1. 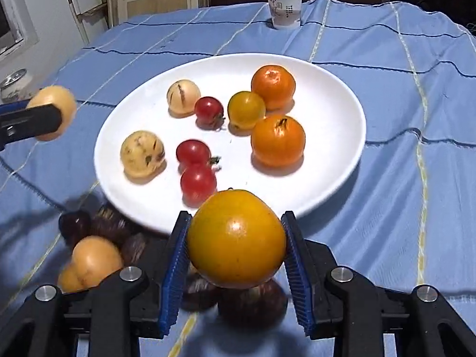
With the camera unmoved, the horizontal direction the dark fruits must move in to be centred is right.
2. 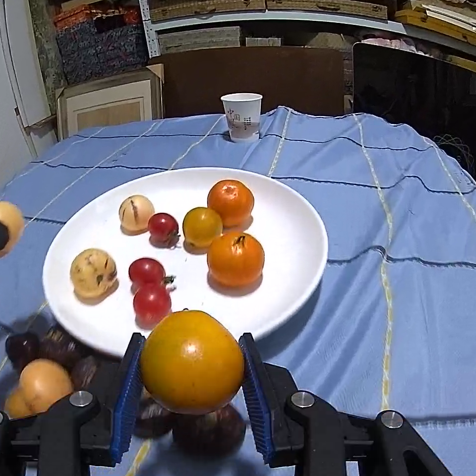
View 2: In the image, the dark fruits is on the left.
